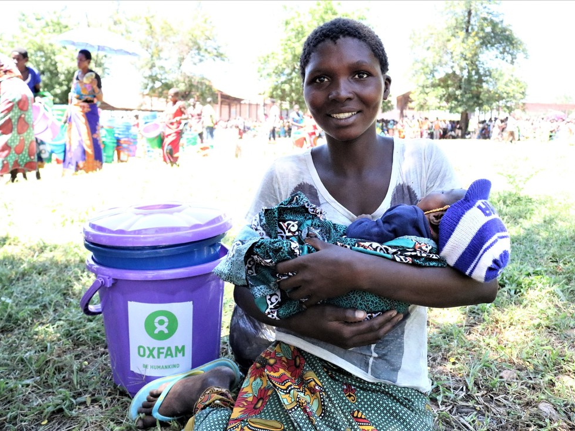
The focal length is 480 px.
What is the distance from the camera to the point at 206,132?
17.0m

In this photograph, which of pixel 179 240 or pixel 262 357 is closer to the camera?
pixel 262 357

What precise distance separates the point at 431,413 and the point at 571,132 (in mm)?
26297

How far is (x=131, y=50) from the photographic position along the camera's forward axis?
34.9 feet

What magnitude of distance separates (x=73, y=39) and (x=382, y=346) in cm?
1082

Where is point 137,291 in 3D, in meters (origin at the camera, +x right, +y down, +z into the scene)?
(-0.57, 0.29, 1.83)

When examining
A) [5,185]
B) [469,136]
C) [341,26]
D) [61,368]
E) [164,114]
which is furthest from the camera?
[469,136]

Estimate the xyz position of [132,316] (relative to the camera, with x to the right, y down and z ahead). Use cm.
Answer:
(-60, 39, 186)

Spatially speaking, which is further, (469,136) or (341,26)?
(469,136)

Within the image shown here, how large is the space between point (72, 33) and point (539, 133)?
2208 centimetres

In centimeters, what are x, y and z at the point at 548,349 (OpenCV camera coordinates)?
(122, 63, 220)

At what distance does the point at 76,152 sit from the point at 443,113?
37361mm

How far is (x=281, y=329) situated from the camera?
4.66 feet

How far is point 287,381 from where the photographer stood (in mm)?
1323

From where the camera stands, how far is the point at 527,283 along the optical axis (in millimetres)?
2876

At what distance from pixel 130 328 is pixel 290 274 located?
961 mm

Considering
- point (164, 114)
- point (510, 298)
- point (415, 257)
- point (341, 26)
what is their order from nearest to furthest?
1. point (415, 257)
2. point (341, 26)
3. point (510, 298)
4. point (164, 114)

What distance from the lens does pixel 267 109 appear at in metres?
39.2

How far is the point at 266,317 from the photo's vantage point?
135 cm

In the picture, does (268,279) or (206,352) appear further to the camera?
(206,352)

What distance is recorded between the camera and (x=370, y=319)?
125cm

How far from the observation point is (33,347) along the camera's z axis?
2.36 meters

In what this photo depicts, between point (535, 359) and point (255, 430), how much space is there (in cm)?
147
